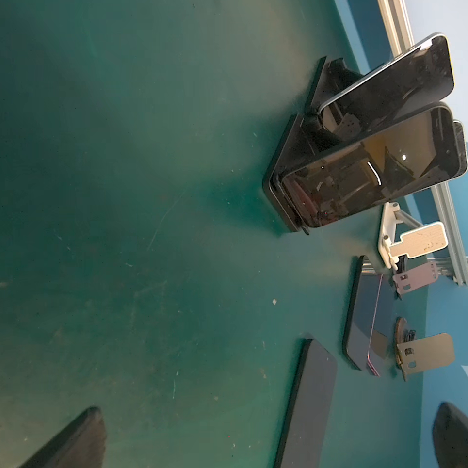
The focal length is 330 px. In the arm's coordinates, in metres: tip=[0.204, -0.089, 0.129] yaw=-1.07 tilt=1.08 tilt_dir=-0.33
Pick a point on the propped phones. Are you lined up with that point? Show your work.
Propped phones: at (370, 172)
Going straight down, the gripper lands at: (74, 363)
Offset right in the image ≈ 0.181 m
Offset up in the image ≈ 0.122 m
Image right, in the arm's axes = (cos(yaw), sin(yaw)) = (cos(-1.07), sin(-1.07)) = (0.480, -0.877)
Image up, in the arm's axes = (-sin(yaw), cos(yaw)) = (0.877, 0.480)
Move = offset right * image right + offset up * image up = 0.181 * (0.480, -0.877) + 0.122 * (0.877, 0.480) = (0.194, -0.100) m
Goal = tip + move = (0.204, -0.089) + (0.194, -0.100) = (0.398, -0.189) m
Distance to move = sqrt(0.194^2 + (-0.100)^2) = 0.218 m
Lined up (within 0.02 m)? 0.218 >= 0.02, so no
